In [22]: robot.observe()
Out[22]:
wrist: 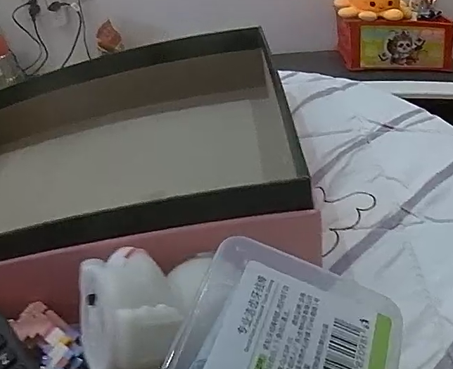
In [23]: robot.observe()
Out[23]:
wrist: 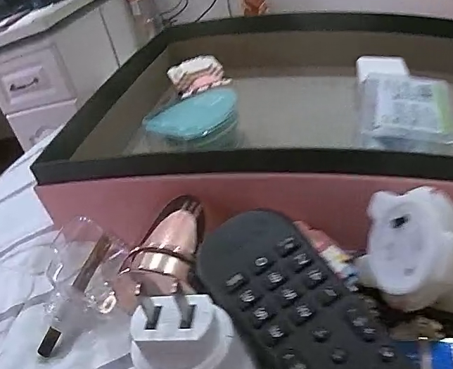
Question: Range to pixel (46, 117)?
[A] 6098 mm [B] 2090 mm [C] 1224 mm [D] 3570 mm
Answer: C

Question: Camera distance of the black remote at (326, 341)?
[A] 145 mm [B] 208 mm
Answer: A

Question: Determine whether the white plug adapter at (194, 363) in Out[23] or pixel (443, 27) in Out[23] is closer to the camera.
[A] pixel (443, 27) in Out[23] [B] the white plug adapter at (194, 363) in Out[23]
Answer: B

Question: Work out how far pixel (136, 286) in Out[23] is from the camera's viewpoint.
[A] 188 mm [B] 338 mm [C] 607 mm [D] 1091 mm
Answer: A

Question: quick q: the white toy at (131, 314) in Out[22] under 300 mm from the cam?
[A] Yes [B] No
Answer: A

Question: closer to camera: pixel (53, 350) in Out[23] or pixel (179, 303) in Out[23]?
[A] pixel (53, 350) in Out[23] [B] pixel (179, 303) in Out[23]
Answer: B

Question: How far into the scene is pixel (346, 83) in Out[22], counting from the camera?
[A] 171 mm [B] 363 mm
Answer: B

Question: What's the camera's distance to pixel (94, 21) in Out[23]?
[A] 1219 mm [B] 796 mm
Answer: A

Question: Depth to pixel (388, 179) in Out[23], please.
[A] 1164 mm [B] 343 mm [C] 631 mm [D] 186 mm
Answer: D

